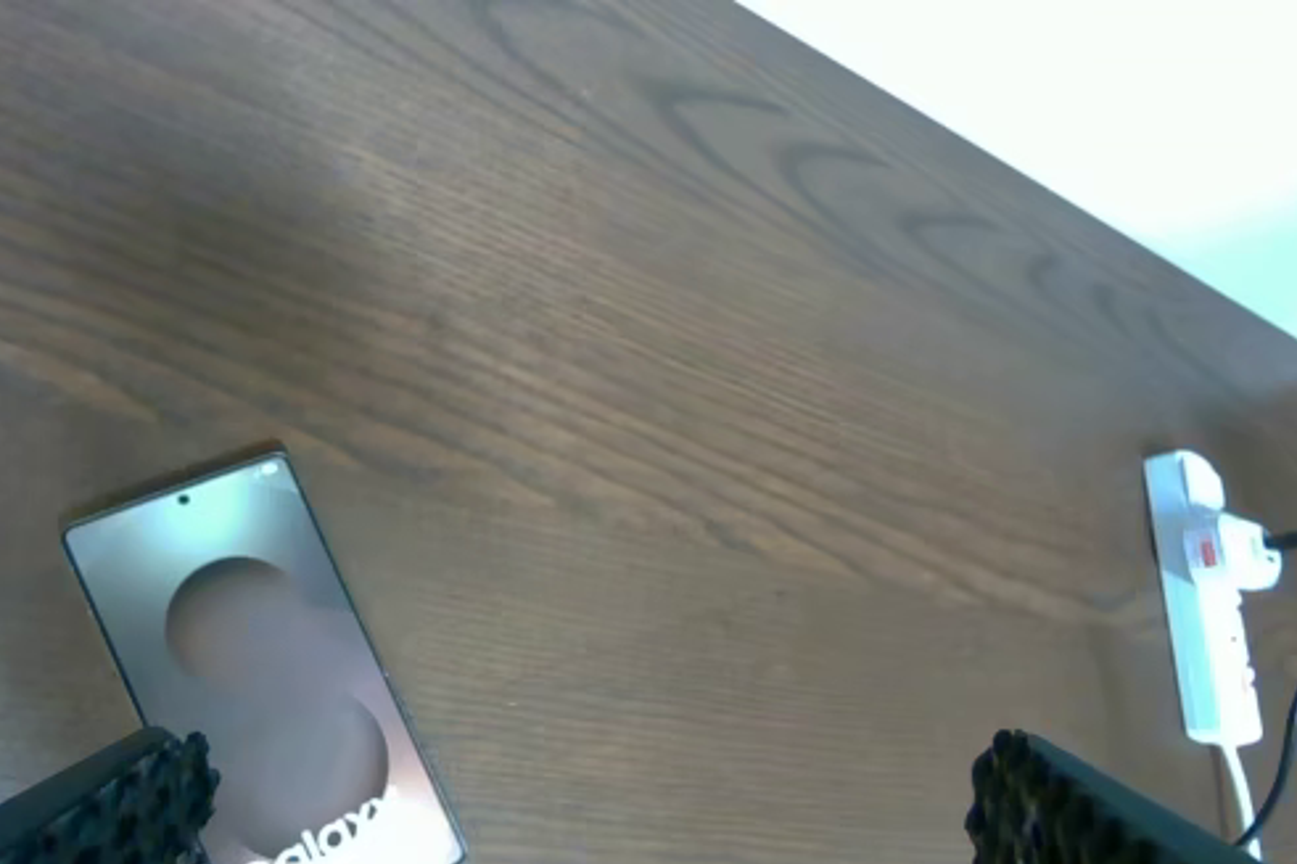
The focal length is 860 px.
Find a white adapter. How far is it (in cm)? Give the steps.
Pixel: (1216, 558)
Edges: (1202, 458), (1248, 742)
Apparent size = √((1248 - 1202)² + (742 - 458)²) = 288 px
Actual size ≈ 20.0 cm
Distance = focal length · actual size / apparent size = 860 · 20.0 / 288 = 59.7 cm
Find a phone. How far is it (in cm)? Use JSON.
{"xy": [236, 638], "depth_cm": 28.6}
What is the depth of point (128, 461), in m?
0.292
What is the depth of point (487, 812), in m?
0.325
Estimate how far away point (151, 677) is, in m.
0.272
